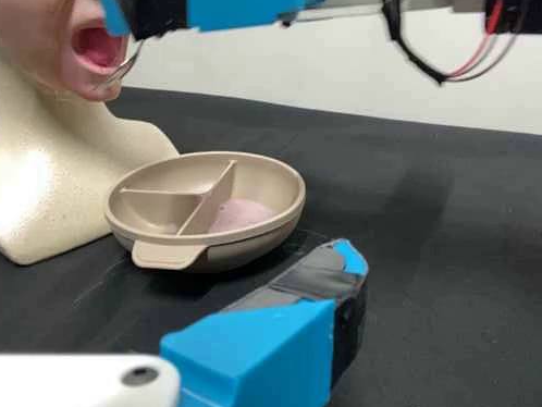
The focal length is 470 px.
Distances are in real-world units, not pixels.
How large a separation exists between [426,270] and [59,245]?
0.324 m

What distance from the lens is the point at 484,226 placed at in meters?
0.438

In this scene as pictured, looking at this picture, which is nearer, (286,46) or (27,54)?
(27,54)

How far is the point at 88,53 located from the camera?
1.296ft

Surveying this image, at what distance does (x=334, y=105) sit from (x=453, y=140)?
0.195 metres

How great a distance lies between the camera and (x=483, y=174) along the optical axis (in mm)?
524

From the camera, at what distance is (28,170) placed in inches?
17.76

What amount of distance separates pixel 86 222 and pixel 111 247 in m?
0.035

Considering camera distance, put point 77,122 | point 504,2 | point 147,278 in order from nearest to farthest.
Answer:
point 504,2 < point 147,278 < point 77,122

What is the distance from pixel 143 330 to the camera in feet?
1.153

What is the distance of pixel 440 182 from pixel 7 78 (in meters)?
0.440

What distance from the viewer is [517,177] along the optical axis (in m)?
0.515

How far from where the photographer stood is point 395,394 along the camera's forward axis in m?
0.292

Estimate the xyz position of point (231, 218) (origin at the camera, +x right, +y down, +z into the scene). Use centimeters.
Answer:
(-3.8, 1.4, 45.7)

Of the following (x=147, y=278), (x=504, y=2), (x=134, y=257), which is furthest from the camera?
(x=147, y=278)

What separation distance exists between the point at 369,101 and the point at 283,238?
374 millimetres

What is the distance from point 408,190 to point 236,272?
21.5cm

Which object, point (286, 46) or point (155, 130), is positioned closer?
point (155, 130)

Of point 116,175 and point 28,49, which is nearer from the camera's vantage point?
point 28,49

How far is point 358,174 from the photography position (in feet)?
1.779

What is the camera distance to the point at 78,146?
1.555 feet

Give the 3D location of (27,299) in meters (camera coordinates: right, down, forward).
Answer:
(-0.195, 0.077, 0.389)

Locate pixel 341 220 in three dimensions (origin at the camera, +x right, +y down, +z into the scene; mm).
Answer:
(69, 17, 463)
